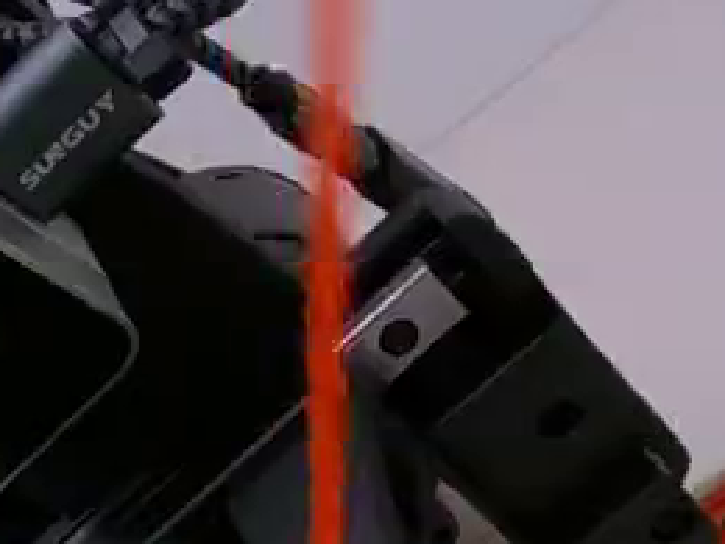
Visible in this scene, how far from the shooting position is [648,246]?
2.027 feet

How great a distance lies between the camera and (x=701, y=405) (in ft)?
1.706

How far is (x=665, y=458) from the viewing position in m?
0.154

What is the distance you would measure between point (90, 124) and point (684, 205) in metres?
0.542

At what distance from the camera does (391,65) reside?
31.41 inches

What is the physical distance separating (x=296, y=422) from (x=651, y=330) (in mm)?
453

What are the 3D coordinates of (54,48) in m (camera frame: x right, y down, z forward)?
(-0.035, -0.025, 0.124)

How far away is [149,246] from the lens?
149 mm

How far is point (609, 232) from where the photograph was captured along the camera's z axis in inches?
25.40

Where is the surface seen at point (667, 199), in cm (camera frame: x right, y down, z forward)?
(17.4, -4.0, 63.6)

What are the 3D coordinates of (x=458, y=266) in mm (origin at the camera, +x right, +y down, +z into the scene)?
(13, -1, 147)

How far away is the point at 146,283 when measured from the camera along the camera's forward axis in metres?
0.152

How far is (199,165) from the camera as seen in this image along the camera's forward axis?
794mm

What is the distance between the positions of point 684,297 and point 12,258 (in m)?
0.500

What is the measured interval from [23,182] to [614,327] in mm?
499

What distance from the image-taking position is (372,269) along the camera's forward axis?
149 mm
